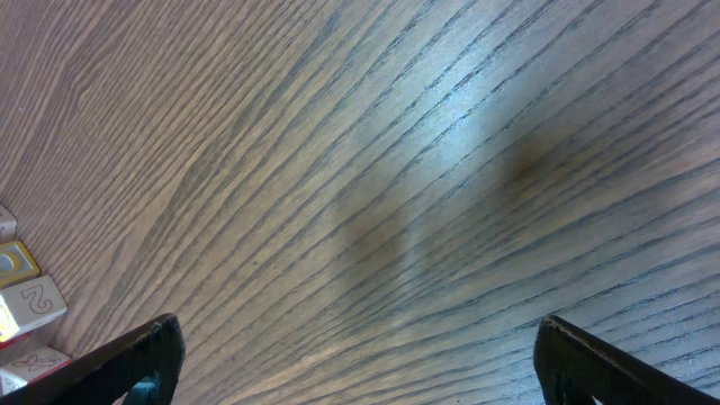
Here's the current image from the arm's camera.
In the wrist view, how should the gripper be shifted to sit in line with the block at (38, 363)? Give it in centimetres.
23.5 centimetres left and 14.9 centimetres down

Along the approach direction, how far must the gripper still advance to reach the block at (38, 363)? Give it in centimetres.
11.9 centimetres

